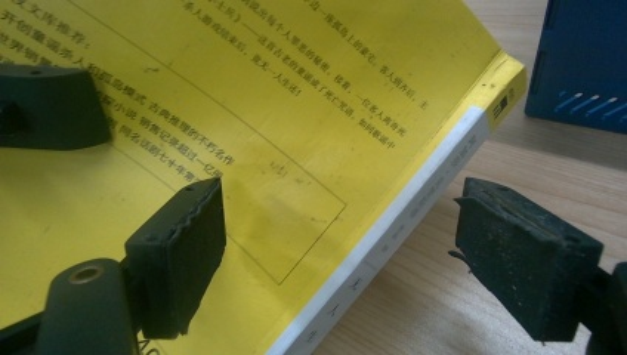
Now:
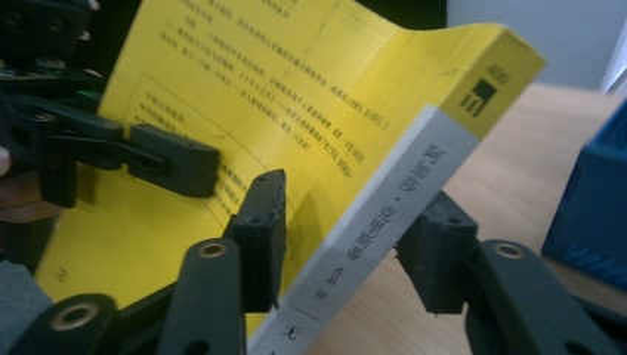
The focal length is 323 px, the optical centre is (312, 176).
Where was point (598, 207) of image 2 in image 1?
[593, 25]
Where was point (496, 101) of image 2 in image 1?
moved
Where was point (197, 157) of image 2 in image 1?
moved
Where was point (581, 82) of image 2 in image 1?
out of view
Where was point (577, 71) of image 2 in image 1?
out of view
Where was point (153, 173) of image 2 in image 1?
moved
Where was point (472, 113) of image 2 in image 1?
moved
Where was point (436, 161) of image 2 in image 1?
moved
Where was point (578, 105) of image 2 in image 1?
out of view
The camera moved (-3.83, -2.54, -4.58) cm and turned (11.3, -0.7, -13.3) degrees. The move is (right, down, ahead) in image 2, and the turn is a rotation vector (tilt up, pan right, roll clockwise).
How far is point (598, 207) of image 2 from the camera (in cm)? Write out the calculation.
Same point in image 1: (593, 25)
Lens distortion: small
With the camera's turn undone = (593, 25) rotated by (-11.3, 0.7, 13.3) degrees = (605, 160)
Disparity in y = 160 - 207 = -47 px
Pixels from centre = 160 - 176 = -16 px
Depth = (focal length × move down - pixels from centre × move ahead) / disparity = (323 × (-2.54) - (-16) × (-4.58)) / (-47) = (-820.42 - 73.28) / (-47) = -893.7 / (-47) = 19.0 cm
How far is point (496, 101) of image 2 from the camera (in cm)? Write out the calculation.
Same point in image 1: it moved, so can't triangulate
Depth by eye ≈ 6.6 cm
